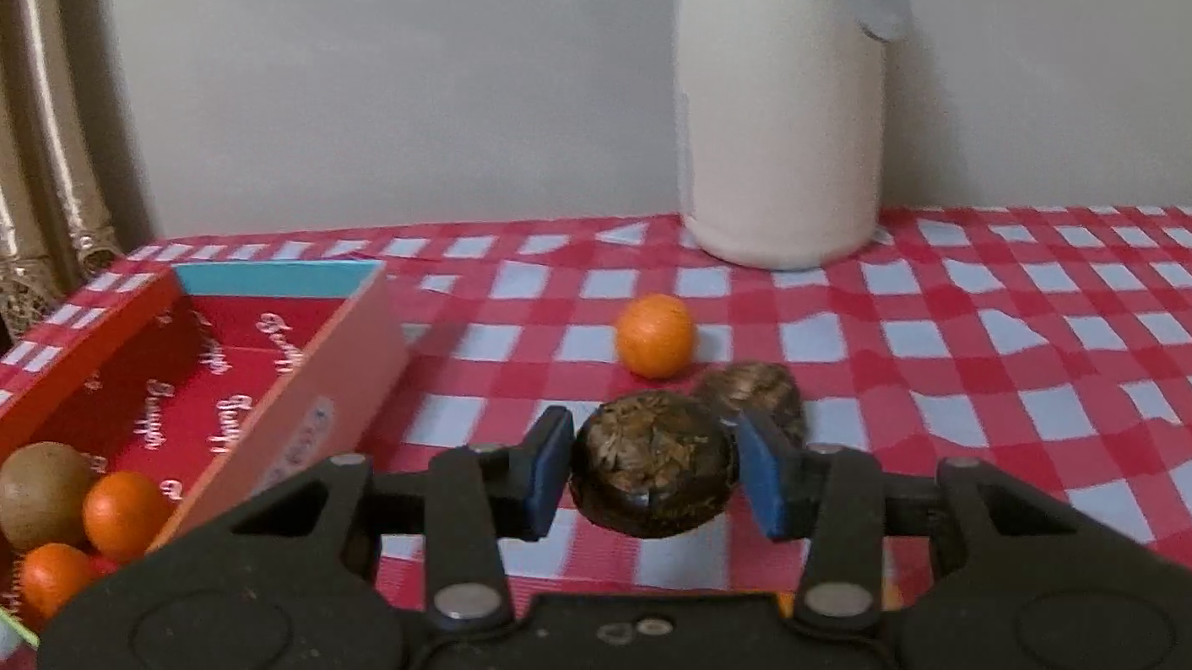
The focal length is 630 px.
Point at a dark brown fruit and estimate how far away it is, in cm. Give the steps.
Position in the image: (734, 386)
Endpoints: (699, 380), (803, 409)
Apparent span = √((803 - 699)² + (409 - 380)²) = 108 px
True span ≈ 4.3 cm
Depth = focal length · true span / apparent span = 630 · 4.3 / 108 = 25.1 cm
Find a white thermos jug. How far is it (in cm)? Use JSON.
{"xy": [790, 6], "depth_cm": 30.0}
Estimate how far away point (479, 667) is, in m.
0.047
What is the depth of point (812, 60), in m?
0.313
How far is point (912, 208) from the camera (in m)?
0.438
